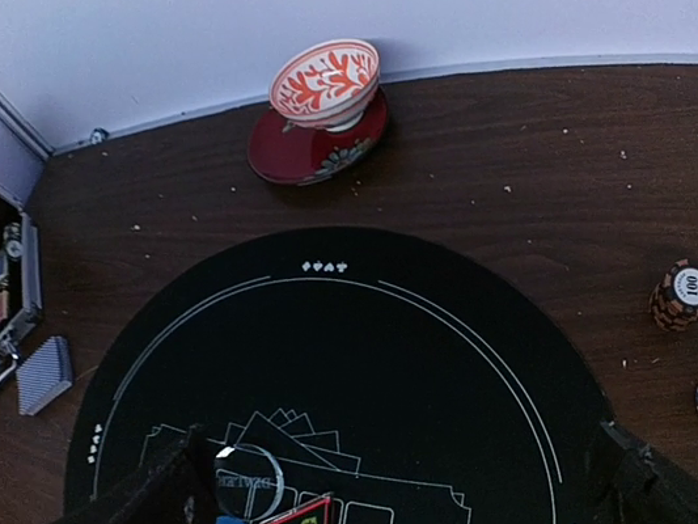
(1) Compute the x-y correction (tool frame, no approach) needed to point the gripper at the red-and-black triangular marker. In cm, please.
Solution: left by 6.4, down by 20.3
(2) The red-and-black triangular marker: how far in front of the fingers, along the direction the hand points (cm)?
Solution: 8.8
